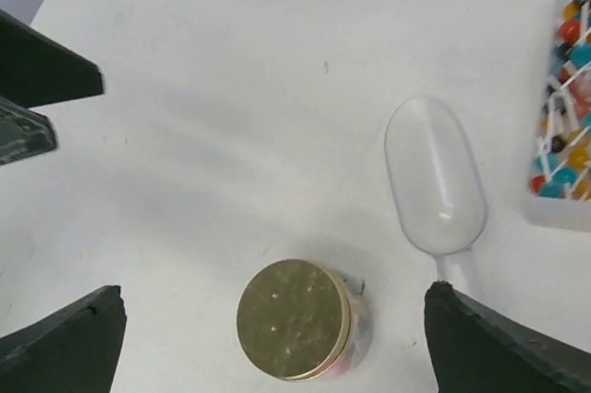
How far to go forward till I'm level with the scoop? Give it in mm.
Roughly 207 mm ahead of the tips.
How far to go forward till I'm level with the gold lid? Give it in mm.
Roughly 94 mm ahead of the tips.
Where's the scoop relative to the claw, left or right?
Right, as far as I can tell.
